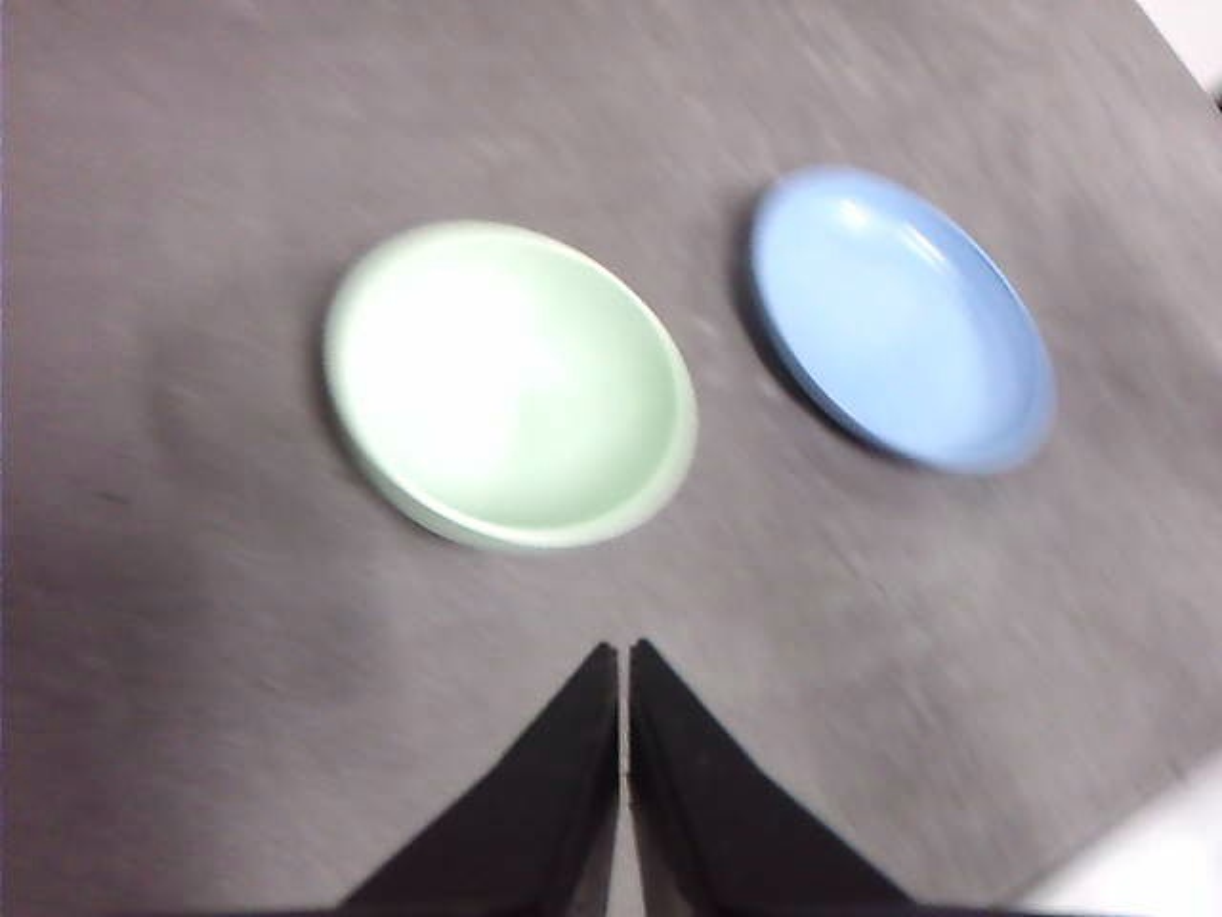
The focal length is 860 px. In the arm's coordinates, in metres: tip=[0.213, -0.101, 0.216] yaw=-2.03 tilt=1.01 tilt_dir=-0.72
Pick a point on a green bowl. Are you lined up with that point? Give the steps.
Green bowl: at (506, 381)
Where the gripper would land if lowered vertically: (397, 884)
Gap right in the image ≈ 0.016 m
Gap up in the image ≈ 0.200 m
Image right, in the arm's axes = (cos(yaw), sin(yaw)) = (cos(-2.03), sin(-2.03)) = (-0.443, -0.896)
Image up, in the arm's axes = (-sin(yaw), cos(yaw)) = (0.896, -0.443)
Move = gap right * image right + gap up * image up = 0.016 * (-0.443, -0.896) + 0.200 * (0.896, -0.443) = (0.172, -0.103) m
New position = tip + move = (0.213, -0.101) + (0.172, -0.103) = (0.385, -0.204) m
Length of the move = sqrt(0.172^2 + (-0.103)^2) = 0.200 m
Lined up (within 0.02 m)? 0.200 >= 0.02, so no
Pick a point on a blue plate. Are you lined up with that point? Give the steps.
Blue plate: at (898, 316)
Where the gripper would land if lowered vertically: (397, 884)
Gap right in the image ≈ 0.249 m
Gap up in the image ≈ 0.320 m
Image right, in the arm's axes = (cos(yaw), sin(yaw)) = (cos(-2.03), sin(-2.03)) = (-0.443, -0.896)
Image up, in the arm's axes = (-sin(yaw), cos(yaw)) = (0.896, -0.443)
Move = gap right * image right + gap up * image up = 0.249 * (-0.443, -0.896) + 0.320 * (0.896, -0.443) = (0.176, -0.365) m
New position = tip + move = (0.213, -0.101) + (0.176, -0.365) = (0.389, -0.466) m
Length of the move = sqrt(0.176^2 + (-0.365)^2) = 0.405 m
Lined up (within 0.02 m)? 0.405 >= 0.02, so no
